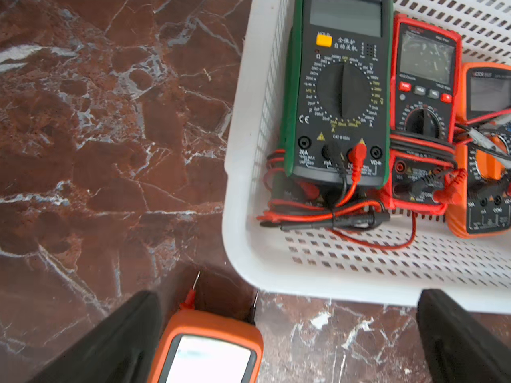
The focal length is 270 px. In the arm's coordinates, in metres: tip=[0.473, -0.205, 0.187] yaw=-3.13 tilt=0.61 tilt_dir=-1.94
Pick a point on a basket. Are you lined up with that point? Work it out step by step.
Basket: at (321, 281)
Going straight down, the gripper lands at: (258, 251)
Error right in the image ≈ 0.040 m
Error up in the image ≈ -0.019 m
Image right, in the arm's axes = (cos(yaw), sin(yaw)) = (cos(-3.13), sin(-3.13)) = (-1.000, -0.012)
Image up, in the arm's axes = (-sin(yaw), cos(yaw)) = (0.012, -1.000)
Move = error right · image right + error up · image up = 0.040 · (-1.000, -0.012) + (-0.019) · (0.012, -1.000) = (-0.040, 0.019) m
New position = tip + move = (0.473, -0.205) + (-0.040, 0.019) = (0.433, -0.186) m
Length of the move = √((-0.040)² + 0.019²) = 0.044 m
Lined up (within 0.02 m)? 0.044 ≥ 0.02, so no
